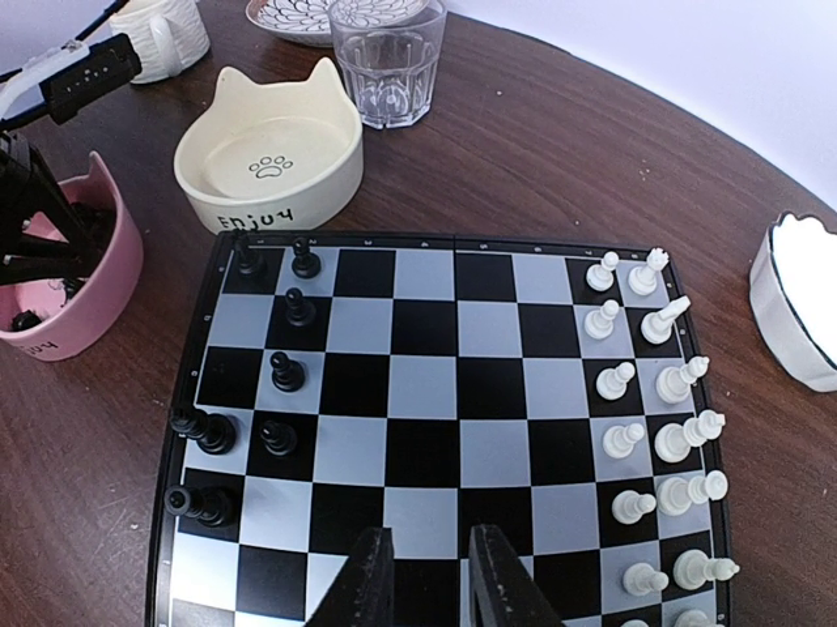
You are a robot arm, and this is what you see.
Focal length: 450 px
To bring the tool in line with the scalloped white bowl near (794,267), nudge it right.
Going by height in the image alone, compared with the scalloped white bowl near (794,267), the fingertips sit lower.
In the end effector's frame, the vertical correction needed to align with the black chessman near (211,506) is 2 in down.
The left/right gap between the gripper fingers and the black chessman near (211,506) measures 4 in to the left.
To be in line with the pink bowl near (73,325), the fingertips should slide 8 in to the left.
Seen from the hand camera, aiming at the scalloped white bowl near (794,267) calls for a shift up.
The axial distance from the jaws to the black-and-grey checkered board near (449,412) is 4 in.
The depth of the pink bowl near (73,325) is 8 in.
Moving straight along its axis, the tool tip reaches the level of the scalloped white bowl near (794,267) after 7 in.
